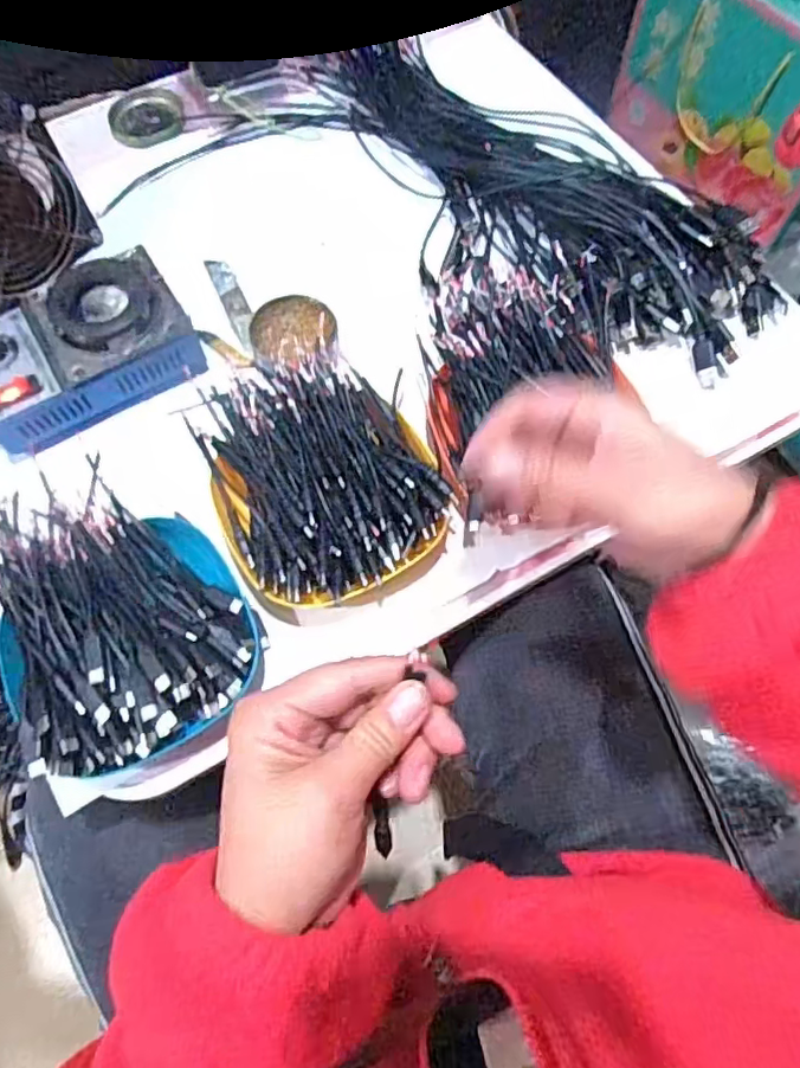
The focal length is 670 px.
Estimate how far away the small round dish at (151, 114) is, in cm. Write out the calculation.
Edge pixels: (107, 118), (186, 118)
True size ≈ 7.1 cm
Size in pixels = 186 − 107 = 79 px
Depth = focal length × true size ÷ size in pixels = 670 × 7.1 ÷ 79 = 60.2 cm
